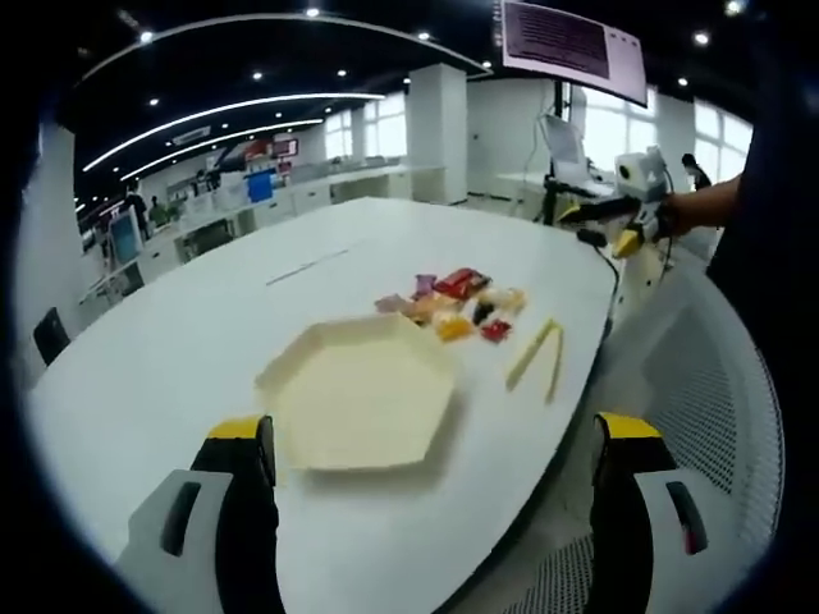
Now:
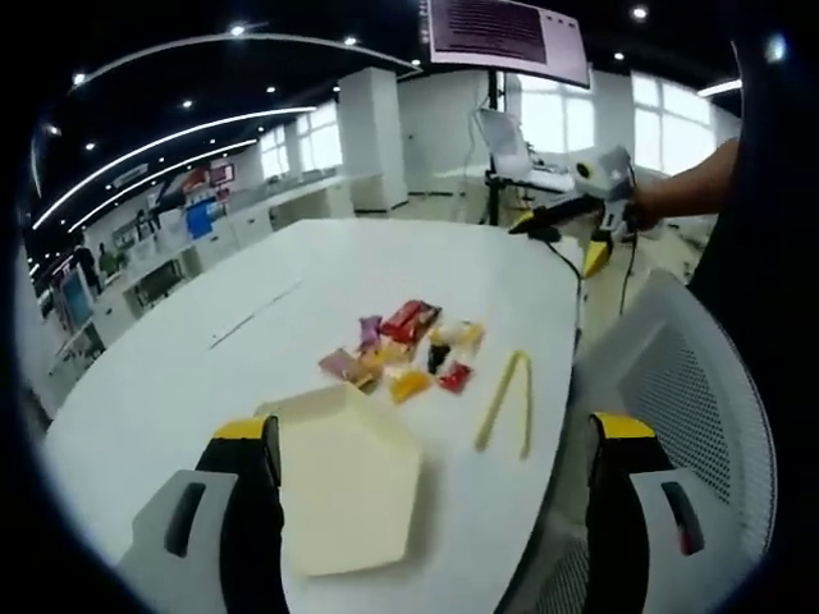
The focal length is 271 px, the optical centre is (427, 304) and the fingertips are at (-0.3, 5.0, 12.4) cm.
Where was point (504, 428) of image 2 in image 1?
[533, 377]
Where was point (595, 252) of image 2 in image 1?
[626, 239]
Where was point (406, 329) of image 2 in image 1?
[458, 287]
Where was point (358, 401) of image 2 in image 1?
[408, 329]
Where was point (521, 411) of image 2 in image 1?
[550, 366]
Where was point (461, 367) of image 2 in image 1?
[502, 324]
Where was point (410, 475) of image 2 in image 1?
[442, 398]
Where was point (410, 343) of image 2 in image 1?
[460, 299]
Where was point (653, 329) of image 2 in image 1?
[676, 310]
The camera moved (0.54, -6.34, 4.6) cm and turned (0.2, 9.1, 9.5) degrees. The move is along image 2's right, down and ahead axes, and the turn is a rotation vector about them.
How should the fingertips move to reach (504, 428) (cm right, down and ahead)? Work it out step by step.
Same point in image 1: (533, 377)
Lens distortion: too large to triangulate
Depth by eye: about 25.4 cm
Right of the camera: about 8.1 cm
Down from the camera: about 13.1 cm
Offset = (right, down, depth) - fingertips = (8.1, 13.1, 25.4) - (-0.3, 5.0, 12.4) = (8.4, 8.1, 13.0) cm
Between the fingers? no
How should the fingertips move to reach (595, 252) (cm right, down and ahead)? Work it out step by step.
Same point in image 1: (626, 239)
Lens distortion: too large to triangulate
Depth by eye: about 26.2 cm
Right of the camera: about 19.2 cm
Down from the camera: about -5.9 cm
Offset = (right, down, depth) - fingertips = (19.2, -5.9, 26.2) - (-0.3, 5.0, 12.4) = (19.5, -10.9, 13.8) cm
Between the fingers? no
